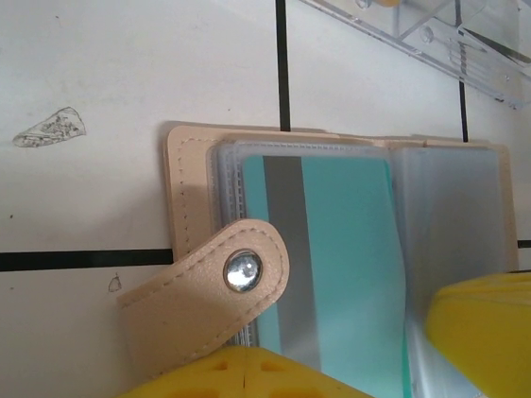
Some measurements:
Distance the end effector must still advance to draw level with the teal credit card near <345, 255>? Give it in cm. 2.7 cm along the approach axis.
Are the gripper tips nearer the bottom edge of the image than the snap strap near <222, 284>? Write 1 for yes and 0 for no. 1.
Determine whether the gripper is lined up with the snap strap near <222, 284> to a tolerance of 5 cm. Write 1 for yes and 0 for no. 1
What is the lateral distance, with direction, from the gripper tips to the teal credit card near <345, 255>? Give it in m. About 0.030 m right.
